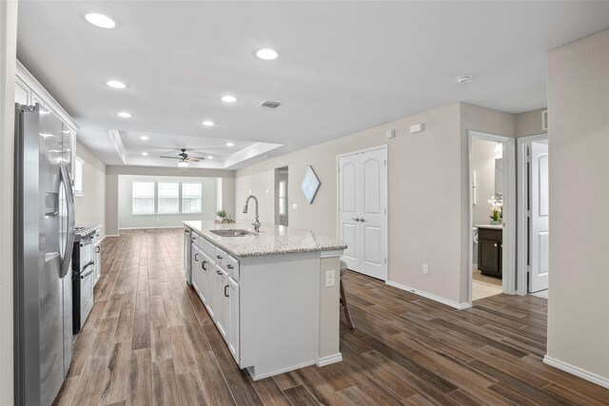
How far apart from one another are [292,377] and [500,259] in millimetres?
4011

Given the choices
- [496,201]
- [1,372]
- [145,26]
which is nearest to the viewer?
[1,372]

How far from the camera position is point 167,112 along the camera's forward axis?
4094mm

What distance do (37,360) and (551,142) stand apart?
139 inches

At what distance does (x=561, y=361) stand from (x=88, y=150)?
337 inches

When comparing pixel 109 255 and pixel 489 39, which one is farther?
pixel 109 255

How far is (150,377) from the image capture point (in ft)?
7.15

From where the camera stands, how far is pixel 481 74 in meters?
2.83

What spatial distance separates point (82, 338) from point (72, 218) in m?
1.38

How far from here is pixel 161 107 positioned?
388 centimetres

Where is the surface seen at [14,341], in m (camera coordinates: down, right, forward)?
(0.66, -1.37, 1.49)

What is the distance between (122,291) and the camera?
421cm

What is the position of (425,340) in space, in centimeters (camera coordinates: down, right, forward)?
(120, 106, 276)

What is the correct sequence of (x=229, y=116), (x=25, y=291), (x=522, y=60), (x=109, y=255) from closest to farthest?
(x=25, y=291) → (x=522, y=60) → (x=229, y=116) → (x=109, y=255)

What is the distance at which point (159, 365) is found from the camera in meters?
2.35

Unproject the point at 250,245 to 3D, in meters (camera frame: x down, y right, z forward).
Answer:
(0.32, -0.40, 2.37)

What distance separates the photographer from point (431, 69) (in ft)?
8.96

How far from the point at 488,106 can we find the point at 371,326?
287cm

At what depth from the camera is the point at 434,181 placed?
3.88m

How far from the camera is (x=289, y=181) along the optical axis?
7.53m

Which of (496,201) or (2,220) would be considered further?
(496,201)

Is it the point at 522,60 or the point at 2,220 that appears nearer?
the point at 2,220

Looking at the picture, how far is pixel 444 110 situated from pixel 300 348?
310cm
